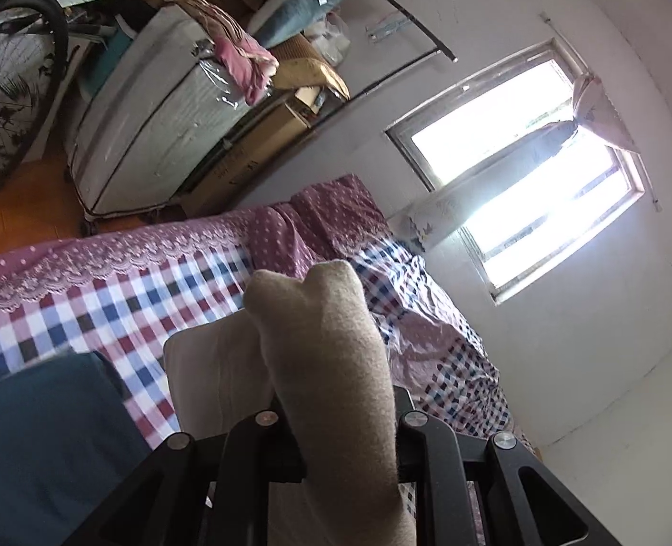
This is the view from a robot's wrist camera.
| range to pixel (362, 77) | 1110 mm |
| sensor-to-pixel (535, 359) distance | 1234 mm |
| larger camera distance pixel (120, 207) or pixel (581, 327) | pixel (581, 327) |
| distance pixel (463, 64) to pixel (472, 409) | 1485 mm |
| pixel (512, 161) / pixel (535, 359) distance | 998 mm |
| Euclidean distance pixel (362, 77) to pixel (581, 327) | 1649 mm |
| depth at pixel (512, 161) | 982 mm |
